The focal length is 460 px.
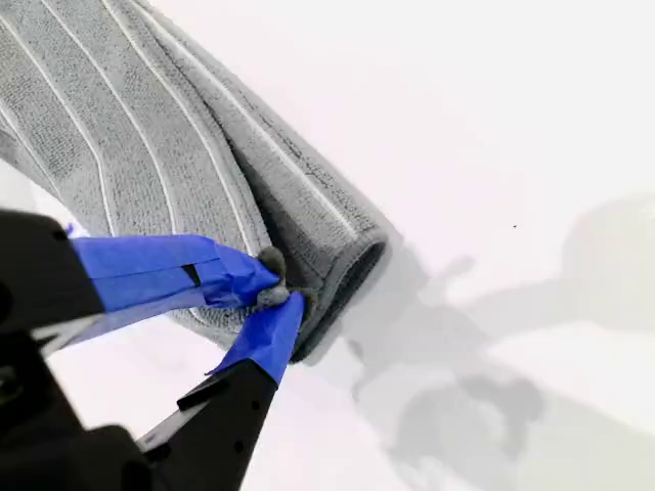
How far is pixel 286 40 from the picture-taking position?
173mm

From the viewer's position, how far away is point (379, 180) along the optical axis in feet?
0.57

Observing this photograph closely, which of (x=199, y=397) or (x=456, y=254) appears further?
(x=456, y=254)

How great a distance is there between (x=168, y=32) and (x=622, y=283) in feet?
0.63

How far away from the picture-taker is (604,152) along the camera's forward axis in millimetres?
144

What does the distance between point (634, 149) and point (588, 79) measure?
2.5 cm

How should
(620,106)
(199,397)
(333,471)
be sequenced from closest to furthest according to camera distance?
(199,397) → (620,106) → (333,471)

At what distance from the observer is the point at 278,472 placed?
0.23 meters

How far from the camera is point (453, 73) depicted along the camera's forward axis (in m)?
0.15

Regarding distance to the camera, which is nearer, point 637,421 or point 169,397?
point 637,421

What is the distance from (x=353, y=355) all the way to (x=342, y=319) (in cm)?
1.6

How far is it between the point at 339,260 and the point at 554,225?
0.238ft

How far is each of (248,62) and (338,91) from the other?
0.129 feet

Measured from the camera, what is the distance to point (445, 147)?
0.16 meters

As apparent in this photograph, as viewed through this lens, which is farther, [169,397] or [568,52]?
[169,397]

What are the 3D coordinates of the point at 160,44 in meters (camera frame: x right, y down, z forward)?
(-0.068, -0.080, 0.185)

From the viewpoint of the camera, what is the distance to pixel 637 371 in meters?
0.15

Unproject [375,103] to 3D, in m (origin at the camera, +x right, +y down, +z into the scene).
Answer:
(0.016, -0.051, 0.167)

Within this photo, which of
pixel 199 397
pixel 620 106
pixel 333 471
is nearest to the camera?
pixel 199 397

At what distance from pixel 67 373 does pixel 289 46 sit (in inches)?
9.47

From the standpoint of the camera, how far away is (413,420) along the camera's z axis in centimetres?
19.3

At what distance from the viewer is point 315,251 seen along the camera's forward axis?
16.3cm

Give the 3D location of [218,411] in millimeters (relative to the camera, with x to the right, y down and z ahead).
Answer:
(-21, 31, 87)
